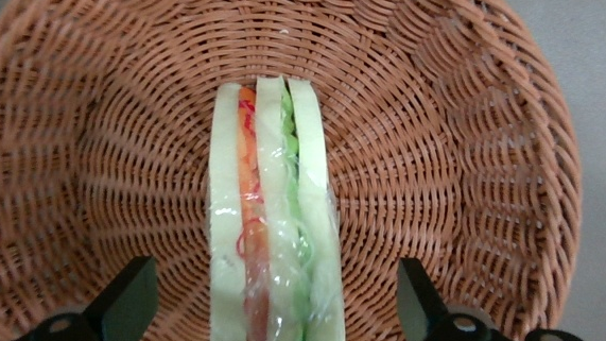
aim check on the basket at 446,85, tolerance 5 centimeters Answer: No
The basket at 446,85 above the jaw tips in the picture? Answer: Yes
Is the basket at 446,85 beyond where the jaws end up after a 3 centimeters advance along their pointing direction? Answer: Yes
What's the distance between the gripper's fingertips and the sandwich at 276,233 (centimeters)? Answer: 1.9 centimeters
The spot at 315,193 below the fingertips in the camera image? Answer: No
